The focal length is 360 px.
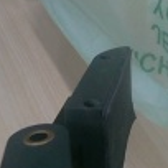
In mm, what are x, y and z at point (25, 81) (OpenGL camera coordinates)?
(-45, 3, -307)

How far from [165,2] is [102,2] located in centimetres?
2.7

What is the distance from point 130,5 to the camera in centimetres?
14.3

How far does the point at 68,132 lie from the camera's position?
2.95 inches

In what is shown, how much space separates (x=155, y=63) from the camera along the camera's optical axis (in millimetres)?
147

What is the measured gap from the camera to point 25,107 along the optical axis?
0.292 m

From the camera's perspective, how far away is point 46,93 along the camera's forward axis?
0.291m

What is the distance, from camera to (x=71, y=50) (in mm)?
303

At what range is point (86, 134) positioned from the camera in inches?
2.98

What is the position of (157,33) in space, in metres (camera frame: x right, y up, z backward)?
(0.030, 0.020, -0.142)

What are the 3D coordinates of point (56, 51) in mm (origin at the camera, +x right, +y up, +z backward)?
(-21, 27, -309)

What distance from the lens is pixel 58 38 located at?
31.6 cm

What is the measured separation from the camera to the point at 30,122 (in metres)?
0.283
